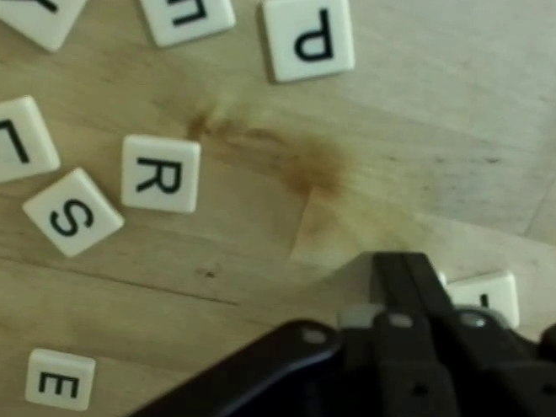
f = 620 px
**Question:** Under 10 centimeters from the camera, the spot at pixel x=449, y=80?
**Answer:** nope

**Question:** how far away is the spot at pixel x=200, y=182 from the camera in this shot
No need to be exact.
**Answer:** 16 centimeters

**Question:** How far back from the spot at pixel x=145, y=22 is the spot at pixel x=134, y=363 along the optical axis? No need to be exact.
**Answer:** 4 centimeters

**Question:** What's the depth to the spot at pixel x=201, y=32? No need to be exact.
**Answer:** 14 centimeters

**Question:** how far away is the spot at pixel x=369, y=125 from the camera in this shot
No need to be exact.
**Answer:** 15 centimeters

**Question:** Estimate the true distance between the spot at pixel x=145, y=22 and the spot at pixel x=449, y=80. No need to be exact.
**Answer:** 7 centimeters

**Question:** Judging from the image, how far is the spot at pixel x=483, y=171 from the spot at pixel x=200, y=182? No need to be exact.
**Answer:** 7 centimeters

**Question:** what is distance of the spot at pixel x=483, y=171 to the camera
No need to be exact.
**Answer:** 16 centimeters

